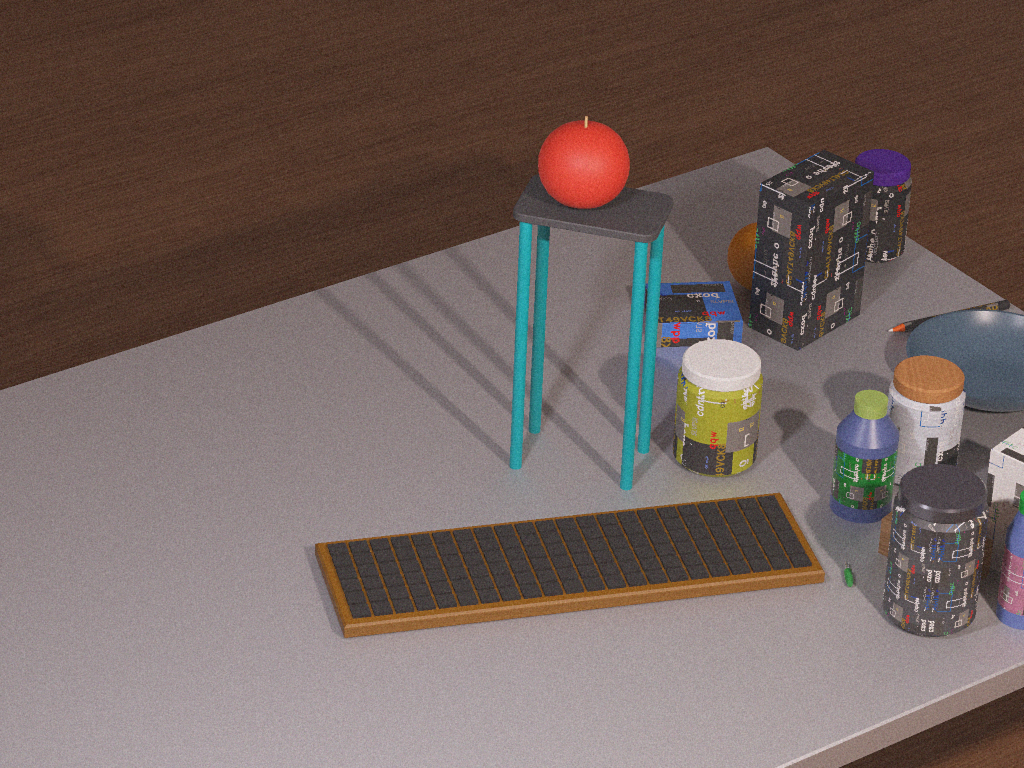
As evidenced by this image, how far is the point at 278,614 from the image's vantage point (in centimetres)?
311.0

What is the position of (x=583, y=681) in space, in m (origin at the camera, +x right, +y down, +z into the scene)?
(0.061, 0.253, 3.043)

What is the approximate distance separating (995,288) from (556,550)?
1.862 metres

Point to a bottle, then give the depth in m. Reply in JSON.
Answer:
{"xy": [865, 461], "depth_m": 3.227}

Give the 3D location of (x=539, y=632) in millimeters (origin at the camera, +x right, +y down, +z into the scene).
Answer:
(24, 215, 3101)

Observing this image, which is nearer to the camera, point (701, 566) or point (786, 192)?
point (701, 566)

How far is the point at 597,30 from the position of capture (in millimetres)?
5544

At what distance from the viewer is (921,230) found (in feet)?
16.540

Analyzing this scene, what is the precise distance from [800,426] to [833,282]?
18.7 centimetres

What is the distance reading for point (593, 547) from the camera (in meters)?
3.184

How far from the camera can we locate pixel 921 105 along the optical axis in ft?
17.611

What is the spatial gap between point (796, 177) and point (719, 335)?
17.3cm

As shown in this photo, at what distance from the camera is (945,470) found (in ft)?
10.160

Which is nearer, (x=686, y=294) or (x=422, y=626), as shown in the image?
(x=422, y=626)

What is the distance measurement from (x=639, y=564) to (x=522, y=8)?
2.545 meters

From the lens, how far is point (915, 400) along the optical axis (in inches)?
128.39

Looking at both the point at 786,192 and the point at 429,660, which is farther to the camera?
the point at 786,192

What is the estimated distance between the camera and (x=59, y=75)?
5.350m
